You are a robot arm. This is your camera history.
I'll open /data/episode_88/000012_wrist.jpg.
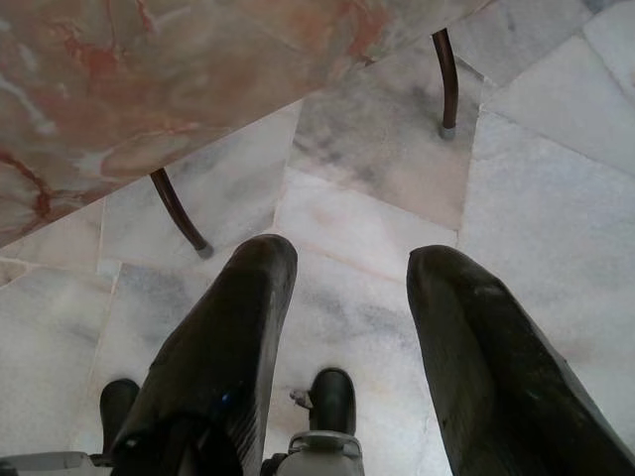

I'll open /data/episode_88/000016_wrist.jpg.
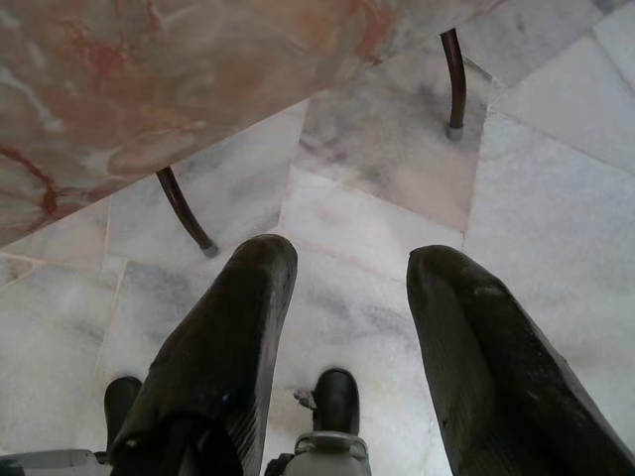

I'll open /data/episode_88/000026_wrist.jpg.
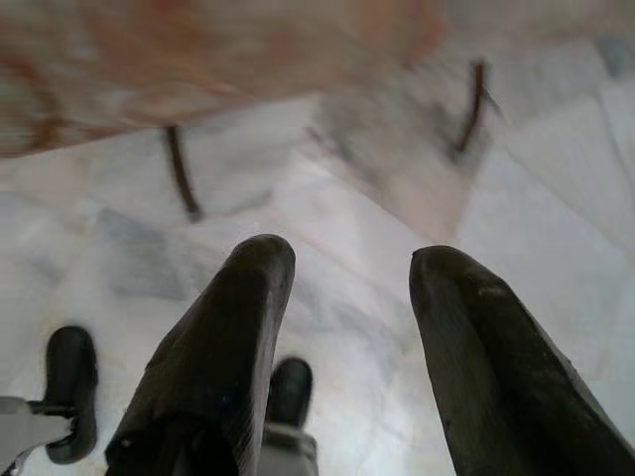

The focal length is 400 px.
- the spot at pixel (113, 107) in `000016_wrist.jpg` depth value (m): 0.36
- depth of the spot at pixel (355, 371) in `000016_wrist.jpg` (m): 0.63
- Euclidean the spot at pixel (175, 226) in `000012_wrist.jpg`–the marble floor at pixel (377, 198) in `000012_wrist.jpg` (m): 0.36
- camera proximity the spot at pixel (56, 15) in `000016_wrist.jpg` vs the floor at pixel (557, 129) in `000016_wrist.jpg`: spot at pixel (56, 15) in `000016_wrist.jpg`
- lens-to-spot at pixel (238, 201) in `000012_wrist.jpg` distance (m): 0.71
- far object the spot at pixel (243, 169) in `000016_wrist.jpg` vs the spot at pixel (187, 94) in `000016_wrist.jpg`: spot at pixel (243, 169) in `000016_wrist.jpg`
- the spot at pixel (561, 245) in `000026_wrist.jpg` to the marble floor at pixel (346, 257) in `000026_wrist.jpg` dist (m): 0.40
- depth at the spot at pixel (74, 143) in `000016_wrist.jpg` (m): 0.38
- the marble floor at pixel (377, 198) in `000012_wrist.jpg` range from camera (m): 0.69
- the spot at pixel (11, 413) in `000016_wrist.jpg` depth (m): 0.66
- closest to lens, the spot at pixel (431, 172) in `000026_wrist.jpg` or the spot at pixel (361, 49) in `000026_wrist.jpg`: spot at pixel (361, 49) in `000026_wrist.jpg`
